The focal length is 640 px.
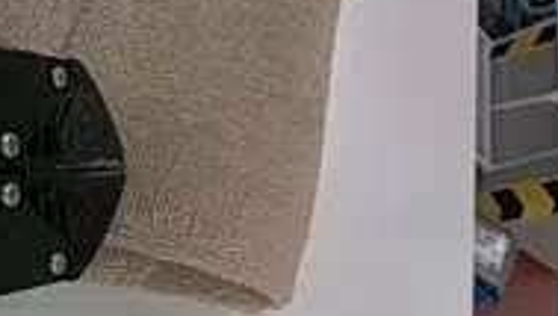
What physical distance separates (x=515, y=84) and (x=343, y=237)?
2161mm

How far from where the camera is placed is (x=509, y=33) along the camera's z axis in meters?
2.436

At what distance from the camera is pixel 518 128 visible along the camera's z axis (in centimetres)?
216.2

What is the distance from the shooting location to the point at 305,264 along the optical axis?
0.312 m

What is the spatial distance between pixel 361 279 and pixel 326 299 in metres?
0.031

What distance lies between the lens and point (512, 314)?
2334 mm

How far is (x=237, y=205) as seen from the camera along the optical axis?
25.4cm

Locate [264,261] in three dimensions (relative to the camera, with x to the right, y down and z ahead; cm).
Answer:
(-0.5, 4.1, 25.6)

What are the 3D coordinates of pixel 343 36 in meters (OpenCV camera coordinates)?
(0.039, -0.071, 0.375)

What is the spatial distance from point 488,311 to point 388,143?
2025 mm

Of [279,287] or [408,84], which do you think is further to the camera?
[408,84]

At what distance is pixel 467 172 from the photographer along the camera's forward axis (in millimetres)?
446

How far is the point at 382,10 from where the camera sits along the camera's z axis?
41.3cm

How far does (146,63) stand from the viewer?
0.798ft

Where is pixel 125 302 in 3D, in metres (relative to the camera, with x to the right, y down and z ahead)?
(-0.055, 0.052, 0.236)

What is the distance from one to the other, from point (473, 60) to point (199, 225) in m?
0.322

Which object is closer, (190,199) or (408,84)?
(190,199)

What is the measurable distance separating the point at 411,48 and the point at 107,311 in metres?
0.280

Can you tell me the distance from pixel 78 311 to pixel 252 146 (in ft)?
0.297

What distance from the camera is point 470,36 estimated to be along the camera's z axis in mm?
496
